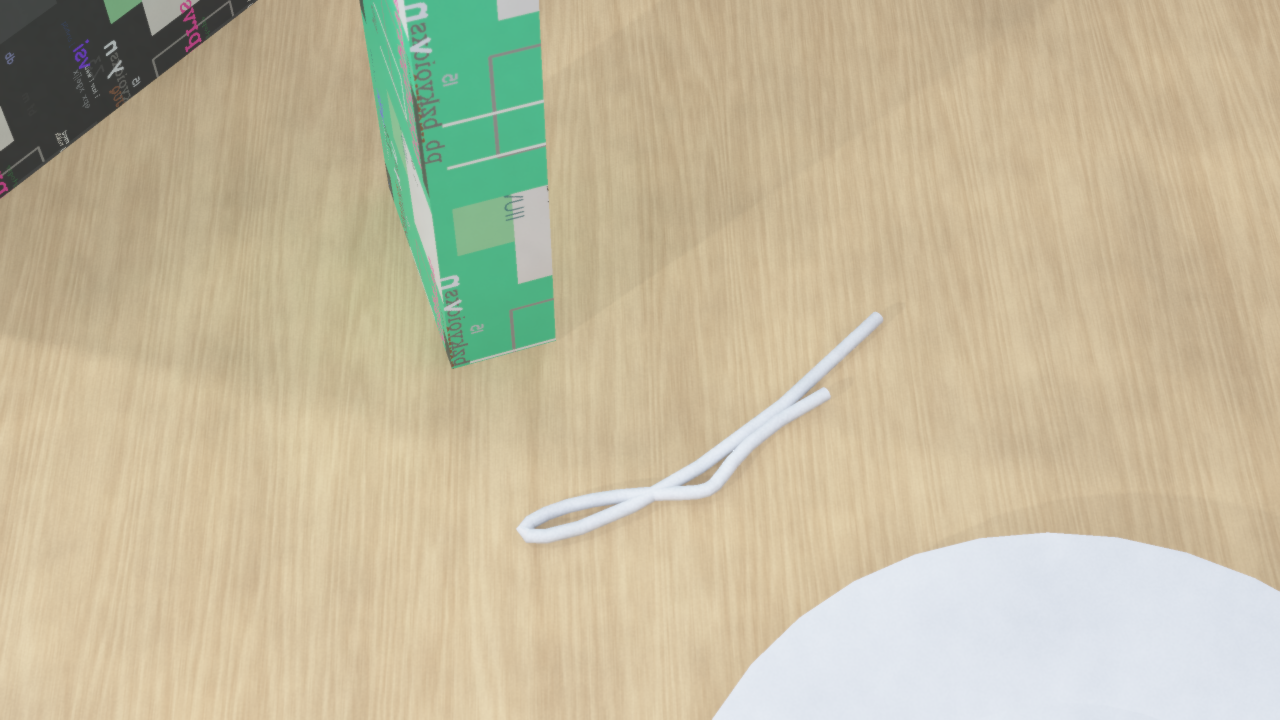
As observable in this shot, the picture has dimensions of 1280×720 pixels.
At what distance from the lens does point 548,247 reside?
0.60 m

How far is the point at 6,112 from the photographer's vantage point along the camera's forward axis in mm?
659

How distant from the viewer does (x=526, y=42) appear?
0.53 metres

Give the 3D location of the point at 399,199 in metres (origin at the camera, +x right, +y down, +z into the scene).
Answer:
(-0.083, -0.056, 0.658)

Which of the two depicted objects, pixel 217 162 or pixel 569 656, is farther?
pixel 217 162

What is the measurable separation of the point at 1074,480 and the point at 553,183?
0.697 ft

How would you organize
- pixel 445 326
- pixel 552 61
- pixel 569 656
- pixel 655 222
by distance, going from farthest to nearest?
1. pixel 552 61
2. pixel 655 222
3. pixel 445 326
4. pixel 569 656

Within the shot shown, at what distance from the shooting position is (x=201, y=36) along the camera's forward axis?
0.72m

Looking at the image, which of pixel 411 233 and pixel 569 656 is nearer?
pixel 569 656

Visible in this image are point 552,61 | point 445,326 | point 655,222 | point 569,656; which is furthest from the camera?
point 552,61

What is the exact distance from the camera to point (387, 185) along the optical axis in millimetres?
686

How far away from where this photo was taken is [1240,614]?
576mm

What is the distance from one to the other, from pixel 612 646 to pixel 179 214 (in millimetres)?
230

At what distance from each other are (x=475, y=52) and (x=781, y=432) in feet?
0.58

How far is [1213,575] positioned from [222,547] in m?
0.31

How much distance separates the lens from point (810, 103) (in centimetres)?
71.0

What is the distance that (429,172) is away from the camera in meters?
0.56

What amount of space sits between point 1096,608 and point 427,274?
0.789 feet

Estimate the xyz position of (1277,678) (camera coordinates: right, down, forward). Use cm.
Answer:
(19.0, 9.5, 56.6)

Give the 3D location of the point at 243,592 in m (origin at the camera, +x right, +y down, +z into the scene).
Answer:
(-0.124, 0.072, 0.593)

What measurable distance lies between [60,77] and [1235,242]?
1.377ft

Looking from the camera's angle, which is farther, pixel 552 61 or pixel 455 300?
pixel 552 61

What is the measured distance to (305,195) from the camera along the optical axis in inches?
26.90
